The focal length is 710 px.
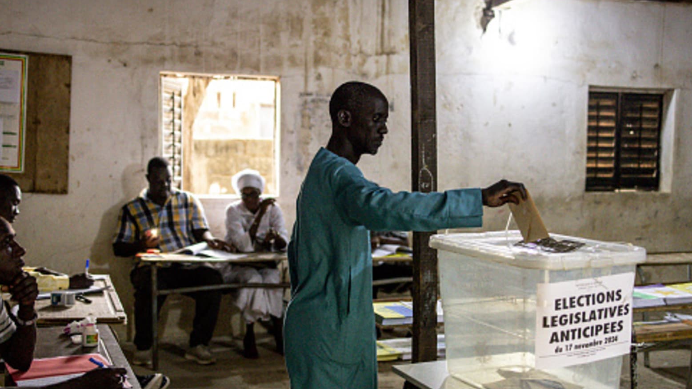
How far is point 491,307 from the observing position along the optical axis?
2.03 m

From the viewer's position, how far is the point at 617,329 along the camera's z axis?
1977 mm

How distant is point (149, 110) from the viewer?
622 cm

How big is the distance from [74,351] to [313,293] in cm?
112

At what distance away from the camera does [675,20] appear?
307 inches

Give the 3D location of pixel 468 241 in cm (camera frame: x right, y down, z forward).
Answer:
(37, 14, 219)

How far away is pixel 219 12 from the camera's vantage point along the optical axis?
6372 millimetres

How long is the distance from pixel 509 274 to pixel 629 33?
6.57 m

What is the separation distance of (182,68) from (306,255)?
4.39 m

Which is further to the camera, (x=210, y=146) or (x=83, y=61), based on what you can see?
(x=210, y=146)

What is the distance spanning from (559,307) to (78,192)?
5.11 metres

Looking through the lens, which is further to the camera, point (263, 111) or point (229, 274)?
point (263, 111)

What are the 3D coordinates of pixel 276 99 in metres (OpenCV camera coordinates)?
(-0.66, -0.90, 6.68)

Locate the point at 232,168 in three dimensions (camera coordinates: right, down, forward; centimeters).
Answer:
(-162, -37, 1009)

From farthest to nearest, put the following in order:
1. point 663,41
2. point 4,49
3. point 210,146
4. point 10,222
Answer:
point 210,146 > point 663,41 > point 4,49 > point 10,222

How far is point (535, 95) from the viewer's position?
7355 mm

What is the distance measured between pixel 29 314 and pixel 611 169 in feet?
21.8

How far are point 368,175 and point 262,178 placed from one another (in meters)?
1.10

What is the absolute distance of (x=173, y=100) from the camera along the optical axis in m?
6.70

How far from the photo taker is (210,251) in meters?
5.74

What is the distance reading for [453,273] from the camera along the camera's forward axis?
2.22m

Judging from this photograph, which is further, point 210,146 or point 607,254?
point 210,146

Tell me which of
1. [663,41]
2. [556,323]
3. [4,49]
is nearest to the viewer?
[556,323]
